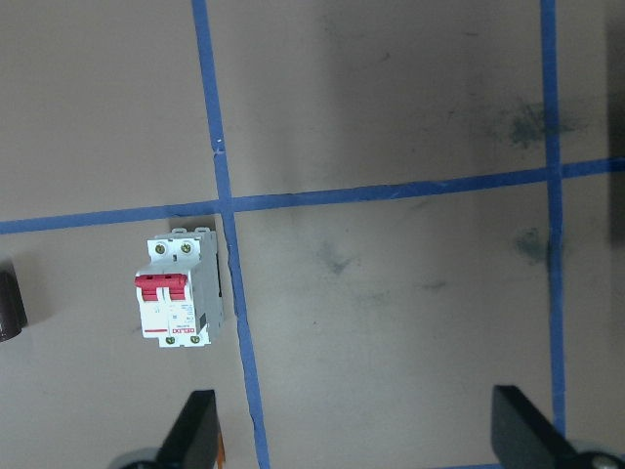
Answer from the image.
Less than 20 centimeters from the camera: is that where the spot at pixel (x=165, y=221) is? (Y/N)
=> N.
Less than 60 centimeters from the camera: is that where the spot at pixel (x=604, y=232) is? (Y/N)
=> Y.
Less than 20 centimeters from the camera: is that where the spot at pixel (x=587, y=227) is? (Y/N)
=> N.
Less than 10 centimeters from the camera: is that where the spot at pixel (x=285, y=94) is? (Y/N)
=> N.
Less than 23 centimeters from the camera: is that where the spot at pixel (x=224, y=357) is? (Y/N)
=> N.
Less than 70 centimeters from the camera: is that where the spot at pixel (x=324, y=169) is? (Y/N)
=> Y.
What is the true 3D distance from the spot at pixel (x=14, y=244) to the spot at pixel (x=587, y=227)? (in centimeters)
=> About 43.6 centimeters.
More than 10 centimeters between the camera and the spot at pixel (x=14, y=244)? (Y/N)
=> Y.
